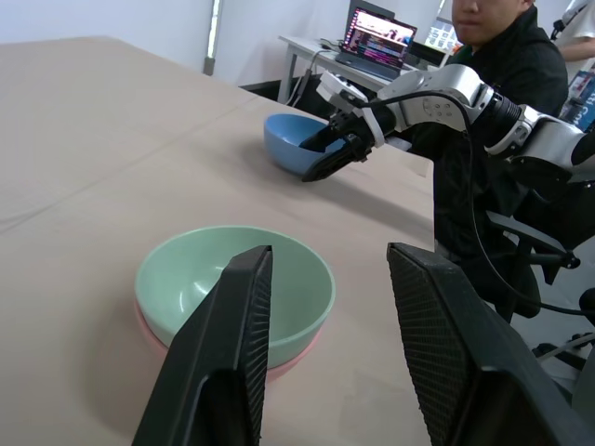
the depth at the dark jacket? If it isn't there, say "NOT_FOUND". around 91.2 cm
